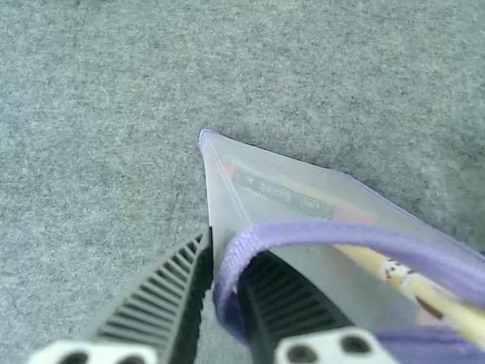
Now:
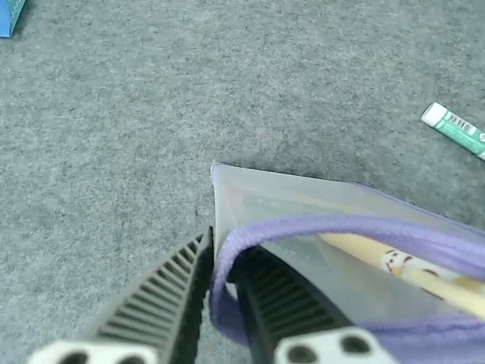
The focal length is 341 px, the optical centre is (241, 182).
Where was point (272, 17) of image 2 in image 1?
[356, 17]
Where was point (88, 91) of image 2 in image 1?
[164, 61]
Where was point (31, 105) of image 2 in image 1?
[109, 66]
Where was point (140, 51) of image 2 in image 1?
[220, 31]
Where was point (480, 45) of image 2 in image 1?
out of view
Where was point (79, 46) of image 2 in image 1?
[162, 16]
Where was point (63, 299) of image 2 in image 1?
[111, 255]
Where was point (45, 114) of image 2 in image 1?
[120, 77]
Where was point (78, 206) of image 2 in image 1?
[138, 170]
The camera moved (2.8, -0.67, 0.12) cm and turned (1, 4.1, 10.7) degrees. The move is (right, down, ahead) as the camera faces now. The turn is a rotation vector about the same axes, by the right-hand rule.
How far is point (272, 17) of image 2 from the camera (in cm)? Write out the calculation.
Match in image 1: (356, 17)
Lens distortion: small
Corrected for the turn = (356, 17) rotated by (-1, -4.1, -10.7) degrees = (298, 11)
Disparity in x = 298 - 272 = 26 px
Pixels from centre = 298 - 241 = 57 px
Depth = (focal length * move right - pixels from centre * move ahead) / disparity = (341 * 2.8 - 57 * 0.12) / 26 = (954.8 - 6.84) / 26 = 947.96 / 26 = 36.5 cm
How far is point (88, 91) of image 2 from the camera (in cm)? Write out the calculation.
Match in image 1: (164, 61)
Lens distortion: small
Corrected for the turn = (164, 61) rotated by (-1, -4.1, -10.7) degrees = (117, 84)
Disparity in x = 117 - 88 = 29 px
Pixels from centre = 117 - 241 = -124 px
Depth = (focal length * move right - pixels from centre * move ahead) / disparity = (341 * 2.8 - (-124) * 0.12) / 29 = (954.8 - (-14.88)) / 29 = 969.68 / 29 = 33.4 cm
